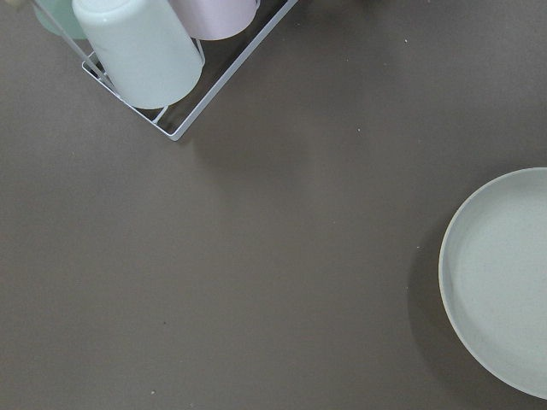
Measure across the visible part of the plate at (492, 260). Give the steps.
Actual size ≈ 16.6 cm
Edge pixels: (493, 180), (493, 373)
Size in pixels = 373 − 180 = 193 px
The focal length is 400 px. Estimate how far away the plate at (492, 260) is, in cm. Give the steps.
Depth = focal length × actual size / size in pixels = 400 × 16.6 / 193 = 34.4 cm
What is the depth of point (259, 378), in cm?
36.0
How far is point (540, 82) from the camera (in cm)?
39.7
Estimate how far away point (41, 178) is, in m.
0.407
